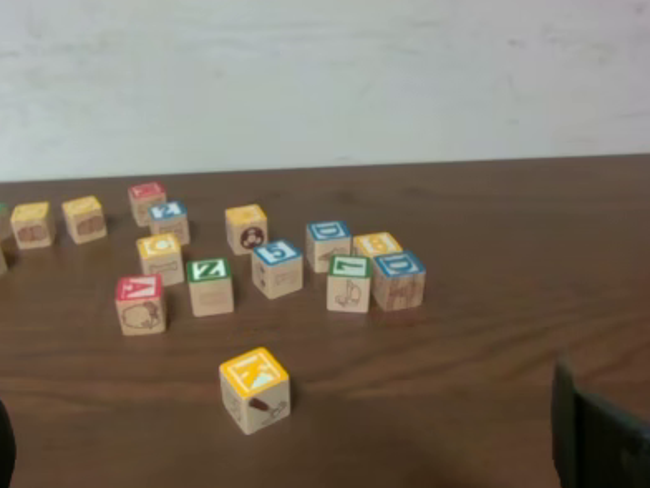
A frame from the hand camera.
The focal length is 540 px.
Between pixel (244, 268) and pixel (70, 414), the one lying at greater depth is pixel (244, 268).
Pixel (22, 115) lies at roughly 0.552 metres from the camera.
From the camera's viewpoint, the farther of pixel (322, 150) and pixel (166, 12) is pixel (322, 150).
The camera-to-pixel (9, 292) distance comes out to 0.405 metres.
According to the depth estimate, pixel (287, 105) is 0.588 metres from the camera.
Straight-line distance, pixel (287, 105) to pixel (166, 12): 0.154 metres.
